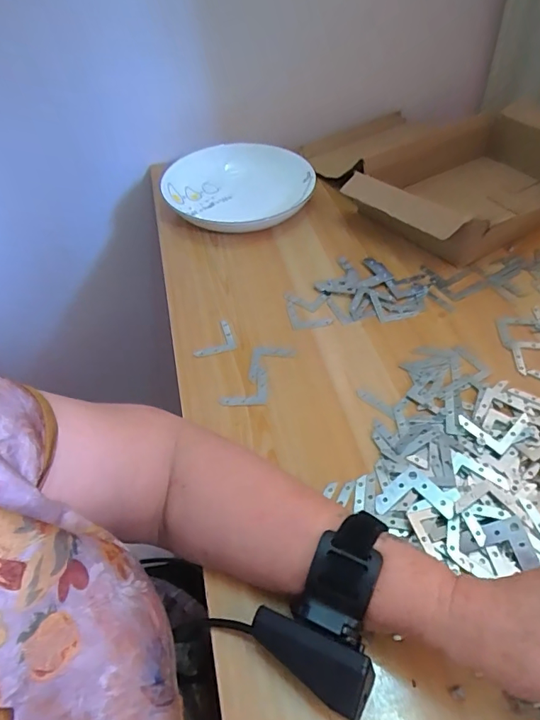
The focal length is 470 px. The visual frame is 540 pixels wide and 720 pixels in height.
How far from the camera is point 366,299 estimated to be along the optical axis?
508mm

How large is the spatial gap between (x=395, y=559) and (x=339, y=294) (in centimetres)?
31.6

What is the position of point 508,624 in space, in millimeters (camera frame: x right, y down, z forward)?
(111, 123, 217)

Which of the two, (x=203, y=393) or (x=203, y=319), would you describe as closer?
(x=203, y=393)

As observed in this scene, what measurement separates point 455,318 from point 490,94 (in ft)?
2.284

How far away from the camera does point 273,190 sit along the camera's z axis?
0.674m

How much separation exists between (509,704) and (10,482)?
29.7 cm

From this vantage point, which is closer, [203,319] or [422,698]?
[422,698]

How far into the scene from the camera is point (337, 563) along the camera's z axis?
0.845 ft

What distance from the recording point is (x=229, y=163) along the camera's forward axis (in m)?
0.688

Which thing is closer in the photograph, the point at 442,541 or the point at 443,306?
the point at 442,541

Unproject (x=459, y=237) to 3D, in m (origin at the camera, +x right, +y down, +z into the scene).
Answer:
(0.209, -0.135, 0.514)

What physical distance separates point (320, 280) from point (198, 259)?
0.143 m

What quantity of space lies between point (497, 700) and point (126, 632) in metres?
0.222

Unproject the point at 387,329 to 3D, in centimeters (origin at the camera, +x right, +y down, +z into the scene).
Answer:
(12.1, -3.1, 47.7)

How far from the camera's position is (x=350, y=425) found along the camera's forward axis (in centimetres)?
39.4

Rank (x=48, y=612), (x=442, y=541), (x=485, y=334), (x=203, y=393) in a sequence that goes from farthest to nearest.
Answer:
(x=485, y=334) > (x=203, y=393) > (x=442, y=541) > (x=48, y=612)

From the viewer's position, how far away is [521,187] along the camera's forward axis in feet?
2.254

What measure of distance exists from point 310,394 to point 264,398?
41mm

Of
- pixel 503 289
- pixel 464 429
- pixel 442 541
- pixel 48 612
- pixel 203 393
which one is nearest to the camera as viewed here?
pixel 48 612

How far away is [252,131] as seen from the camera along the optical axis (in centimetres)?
75.9

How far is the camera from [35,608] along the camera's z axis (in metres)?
0.173

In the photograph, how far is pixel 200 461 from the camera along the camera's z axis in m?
0.299
